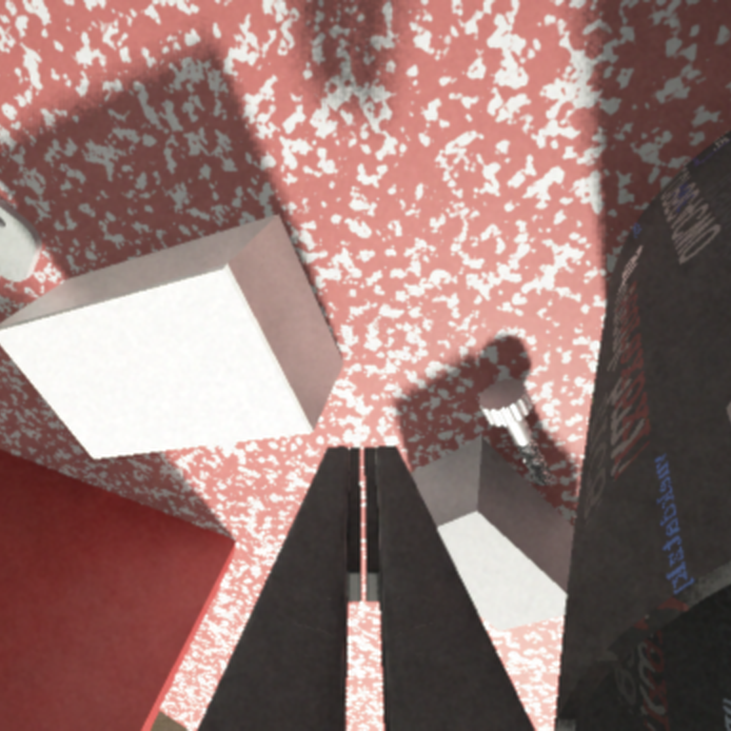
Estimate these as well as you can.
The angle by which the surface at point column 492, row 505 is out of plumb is 0°.
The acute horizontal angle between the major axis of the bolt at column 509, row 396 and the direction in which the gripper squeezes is 61°.
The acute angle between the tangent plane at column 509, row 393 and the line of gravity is 1°.
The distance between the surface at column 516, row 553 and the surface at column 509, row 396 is 47 mm.
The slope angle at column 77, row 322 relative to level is 0°.
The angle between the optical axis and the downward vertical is 38°.
